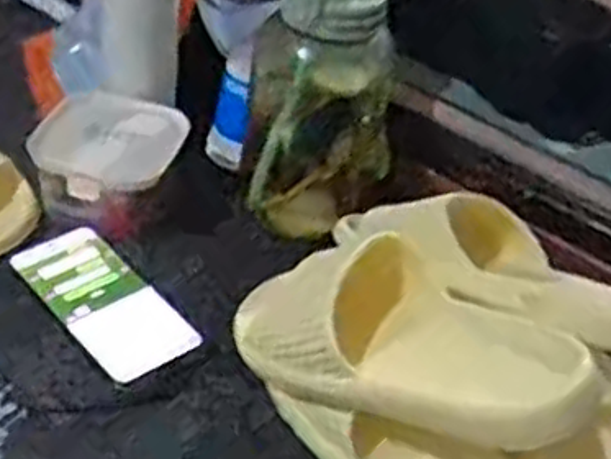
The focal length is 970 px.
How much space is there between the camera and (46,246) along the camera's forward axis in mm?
728

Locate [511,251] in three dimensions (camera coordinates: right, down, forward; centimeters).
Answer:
(15.0, 1.7, 73.7)

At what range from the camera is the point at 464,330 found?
55.0 centimetres

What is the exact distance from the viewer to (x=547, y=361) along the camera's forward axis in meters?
0.53

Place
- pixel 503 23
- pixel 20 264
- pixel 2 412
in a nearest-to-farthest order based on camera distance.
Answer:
1. pixel 2 412
2. pixel 20 264
3. pixel 503 23

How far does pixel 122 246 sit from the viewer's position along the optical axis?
0.75m

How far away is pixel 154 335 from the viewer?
665 millimetres

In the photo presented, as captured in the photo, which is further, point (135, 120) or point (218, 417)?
point (135, 120)

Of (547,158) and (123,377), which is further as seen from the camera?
(547,158)

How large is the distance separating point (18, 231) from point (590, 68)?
0.46 metres

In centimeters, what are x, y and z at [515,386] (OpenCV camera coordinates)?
(11.0, 8.3, 52.6)

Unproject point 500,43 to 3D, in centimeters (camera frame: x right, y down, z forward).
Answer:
(15.6, -15.0, 82.4)

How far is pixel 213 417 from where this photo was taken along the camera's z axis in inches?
24.57

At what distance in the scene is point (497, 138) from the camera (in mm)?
745

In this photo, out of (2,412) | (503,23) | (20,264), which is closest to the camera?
(2,412)

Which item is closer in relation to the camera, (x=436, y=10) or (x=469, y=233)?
(x=469, y=233)

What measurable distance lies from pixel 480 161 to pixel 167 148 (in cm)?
24.0

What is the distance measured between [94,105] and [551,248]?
1.205 ft

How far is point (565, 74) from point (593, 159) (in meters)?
0.09

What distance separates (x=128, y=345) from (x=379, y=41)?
0.947 feet

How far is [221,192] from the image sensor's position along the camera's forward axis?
0.83 m

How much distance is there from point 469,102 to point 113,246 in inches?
11.88

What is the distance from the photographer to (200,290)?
76.5 centimetres
